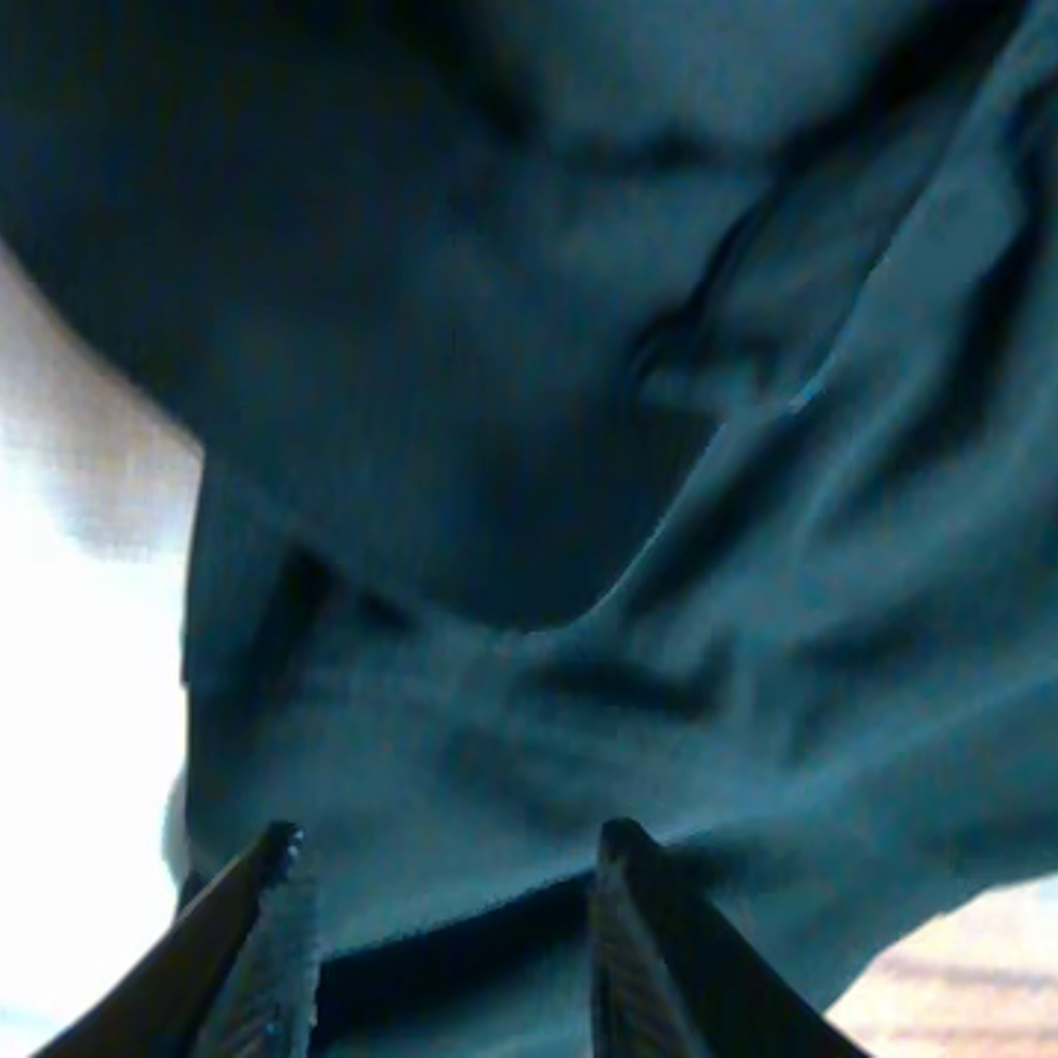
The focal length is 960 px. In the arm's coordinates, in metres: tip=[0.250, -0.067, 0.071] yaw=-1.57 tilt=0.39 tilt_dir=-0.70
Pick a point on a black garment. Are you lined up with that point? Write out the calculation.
Black garment: at (753, 348)
Spot straight below the gripper: (323, 658)
Gap right in the picture ≈ 0.073 m
Gap up in the picture ≈ 0.053 m
Picture right, in the arm's axes = (cos(yaw), sin(yaw)) = (cos(-1.57), sin(-1.57)) = (0.001, -1.000)
Picture up, in the arm's axes = (-sin(yaw), cos(yaw)) = (1.000, 0.001)
Move = gap right × picture right + gap up × picture up = 0.073 × (0.001, -1.000) + 0.053 × (1.000, 0.001) = (0.053, -0.073) m
Goal = tip + move = (0.250, -0.067) + (0.053, -0.073) = (0.303, -0.140) m
Distance to move = √(0.053² + (-0.073)²) = 0.090 m
Lined up (within 0.02 m)? 0.090 ≥ 0.02, so no
